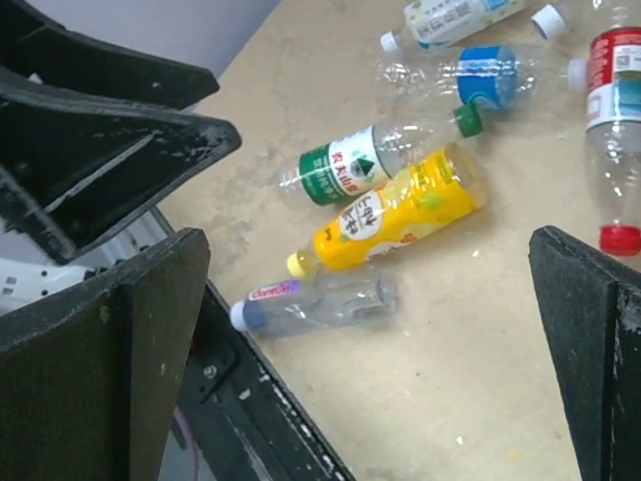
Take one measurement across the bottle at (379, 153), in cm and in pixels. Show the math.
Physical span ≈ 22.4 cm
Endpoints: (281, 194), (478, 113)
Apparent span = √((478 − 281)² + (194 − 113)²) = 213 px
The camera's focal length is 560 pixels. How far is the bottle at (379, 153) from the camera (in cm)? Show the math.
Distance = focal length × physical span / apparent span = 560 × 22.4 / 213 = 58.9 cm
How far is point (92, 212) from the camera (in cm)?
22.3
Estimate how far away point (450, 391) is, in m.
0.501
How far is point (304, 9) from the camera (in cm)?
78.4
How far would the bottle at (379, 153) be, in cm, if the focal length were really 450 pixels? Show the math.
Distance = focal length × physical span / apparent span = 450 × 22.4 / 213 = 47.3 cm
